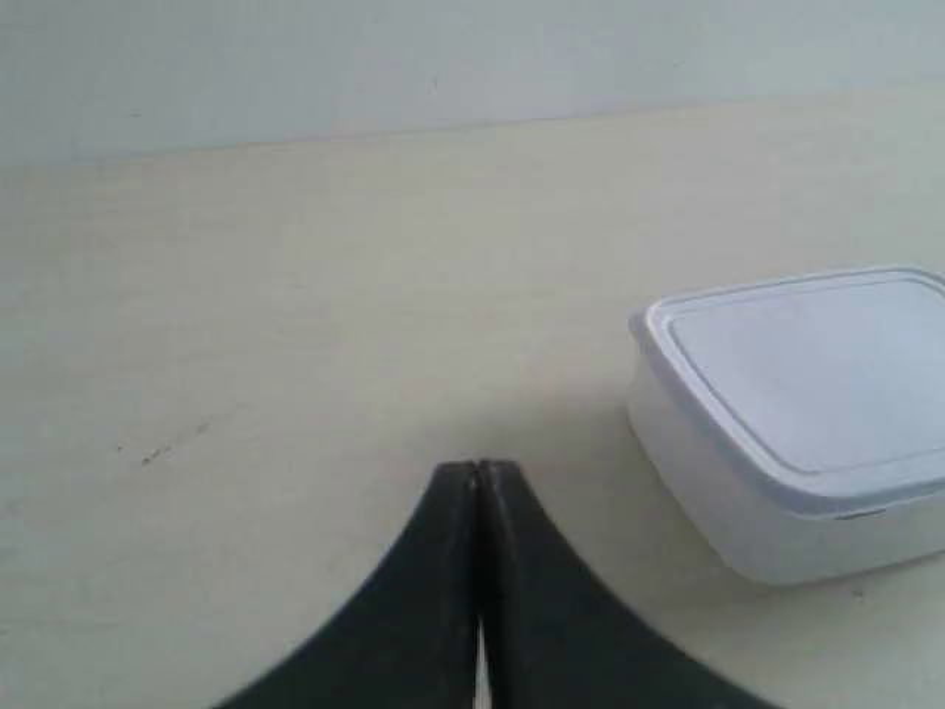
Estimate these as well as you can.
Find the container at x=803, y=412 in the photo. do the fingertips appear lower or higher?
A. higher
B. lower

B.

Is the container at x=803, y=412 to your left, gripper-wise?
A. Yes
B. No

B.

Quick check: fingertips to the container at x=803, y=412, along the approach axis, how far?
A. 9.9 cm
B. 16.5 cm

B.

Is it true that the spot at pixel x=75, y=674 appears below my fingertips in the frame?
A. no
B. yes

B.

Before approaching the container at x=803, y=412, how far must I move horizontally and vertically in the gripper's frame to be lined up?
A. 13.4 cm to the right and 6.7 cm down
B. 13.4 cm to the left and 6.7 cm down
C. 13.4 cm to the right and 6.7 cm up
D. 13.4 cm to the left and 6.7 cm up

A.

